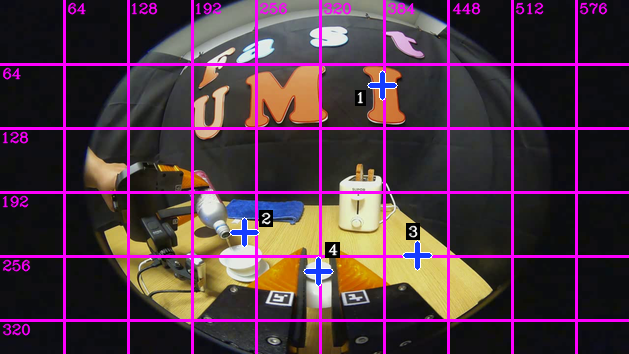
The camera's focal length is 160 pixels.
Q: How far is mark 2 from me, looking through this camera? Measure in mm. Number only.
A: 428
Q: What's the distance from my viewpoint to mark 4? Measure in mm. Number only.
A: 108
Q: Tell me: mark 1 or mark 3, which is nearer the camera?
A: mark 3
